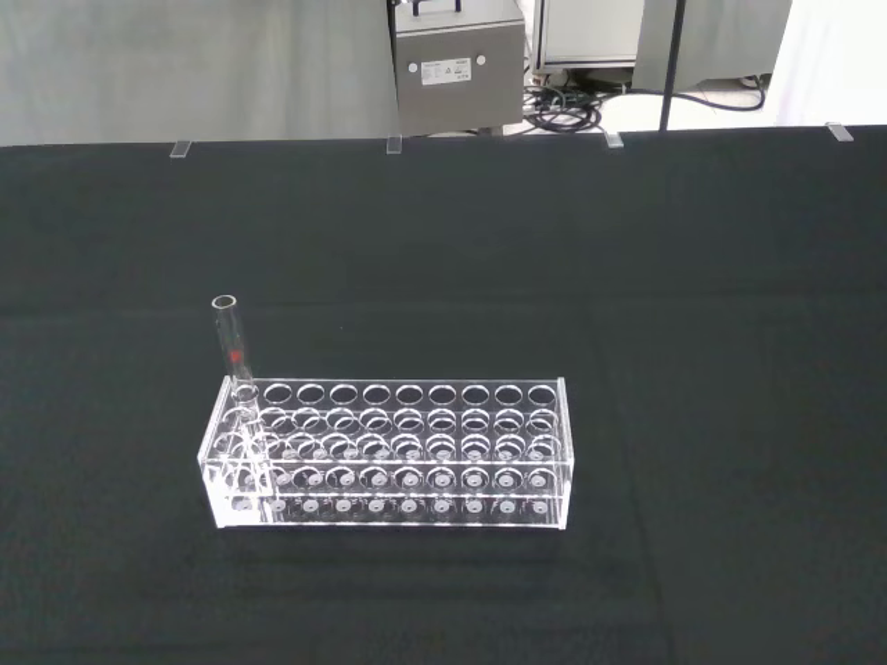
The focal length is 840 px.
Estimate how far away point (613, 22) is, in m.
2.655
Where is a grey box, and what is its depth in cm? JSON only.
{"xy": [456, 61], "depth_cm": 219.8}
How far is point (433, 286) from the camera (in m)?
0.833
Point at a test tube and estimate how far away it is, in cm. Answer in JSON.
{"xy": [232, 344], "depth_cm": 59.2}
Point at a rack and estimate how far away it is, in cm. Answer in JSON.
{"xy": [388, 457], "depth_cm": 62.6}
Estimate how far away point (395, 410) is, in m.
0.648
